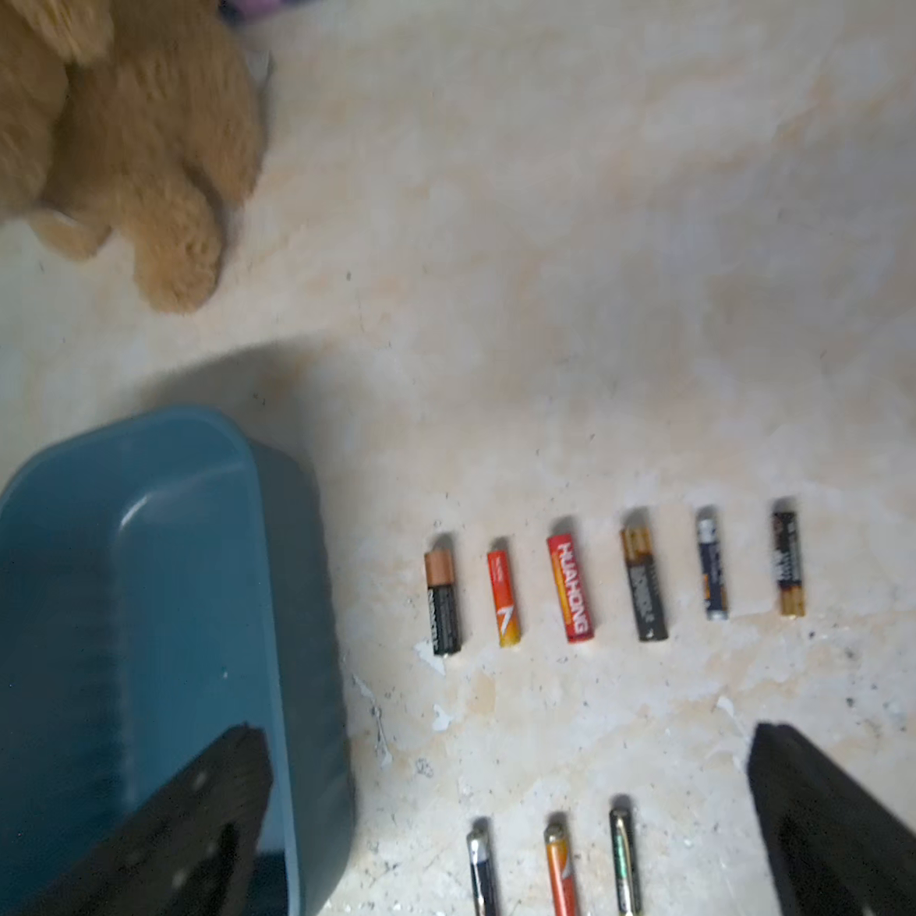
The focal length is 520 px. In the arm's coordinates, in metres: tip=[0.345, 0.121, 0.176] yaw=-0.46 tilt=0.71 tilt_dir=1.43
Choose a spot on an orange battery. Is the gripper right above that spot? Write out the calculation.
Orange battery: pixel (499, 567)
Spot straight below the gripper: (584, 646)
Offset right in the image ~ -0.040 m
Offset up in the image ~ 0.034 m
Image right, in the arm's axes = (cos(yaw), sin(yaw)) = (cos(-0.46), sin(-0.46)) = (0.896, -0.444)
Image up, in the arm's axes = (-sin(yaw), cos(yaw)) = (0.444, 0.896)
Move = offset right * image right + offset up * image up = -0.040 * (0.896, -0.444) + 0.034 * (0.444, 0.896) = (-0.021, 0.048) m
Goal = tip + move = (0.345, 0.121) + (-0.021, 0.048) = (0.324, 0.169) m
Length of the move = sqrt((-0.021)**2 + 0.048**2) = 0.052 m
Lined up (within 0.02 m)? 0.052 >= 0.02, so no
